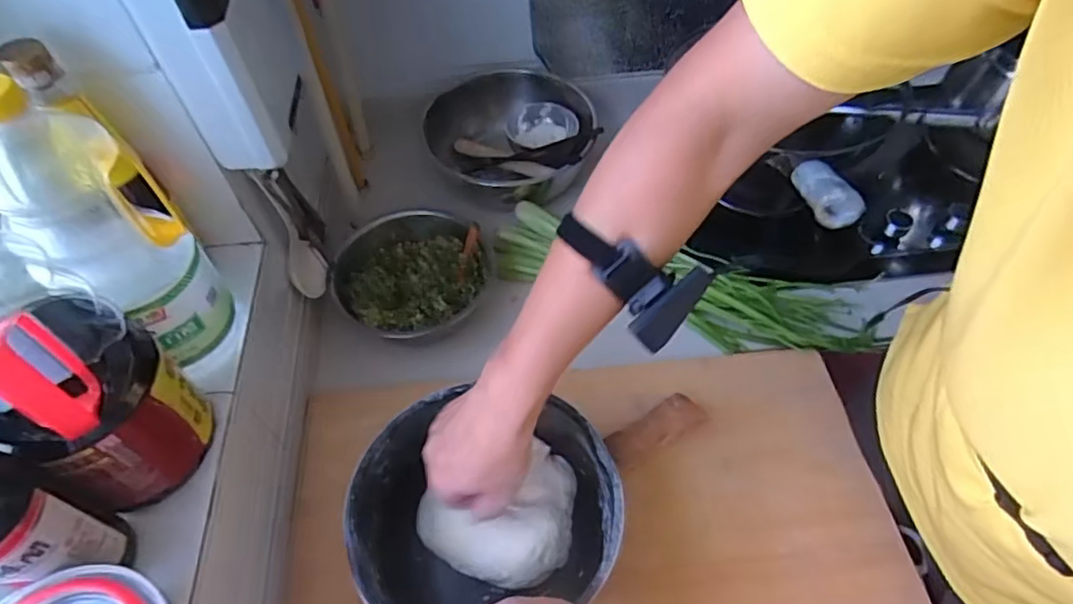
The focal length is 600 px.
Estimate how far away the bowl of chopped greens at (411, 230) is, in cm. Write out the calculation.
Opposite edges: (335, 302), (476, 302)
True size: about 19.1 cm
Size in pixels = 476 - 335 = 141 px
Distance = focal length * true size / size in pixels = 600 * 19.1 / 141 = 81.3 cm
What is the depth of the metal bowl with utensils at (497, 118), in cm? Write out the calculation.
Opposite edges: (422, 128), (597, 128)
True size: about 28.5 cm
Size in pixels = 597 - 422 = 175 px
Distance = focal length * true size / size in pixels = 600 * 28.5 / 175 = 97.7 cm
